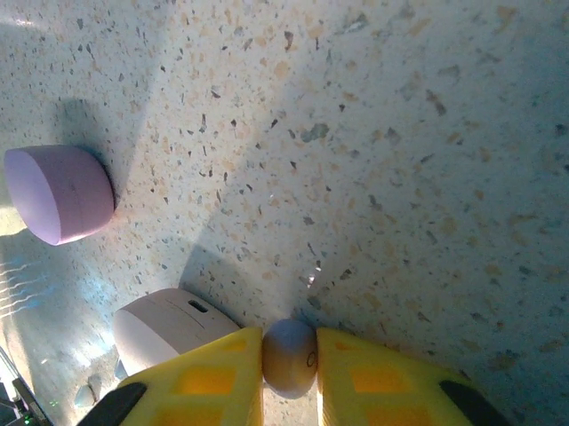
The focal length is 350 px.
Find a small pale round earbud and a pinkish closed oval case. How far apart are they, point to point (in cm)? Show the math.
Small pale round earbud: pixel (289, 351), depth ~ 8.7 cm
Pinkish closed oval case: pixel (169, 327), depth ~ 10.7 cm
Difference in the image plane ~ 3.7 cm
Depth difference = 10.7 - 8.7 = 2.0 cm
Straight-line distance = sqrt(difference in the image plane**2 + depth difference**2) = sqrt(3.7**2 + 2.0**2) = 4.2 cm
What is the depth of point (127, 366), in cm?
12.6
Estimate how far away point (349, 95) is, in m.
0.070
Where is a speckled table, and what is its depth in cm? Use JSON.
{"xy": [399, 177], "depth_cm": 6.8}
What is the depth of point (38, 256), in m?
0.263
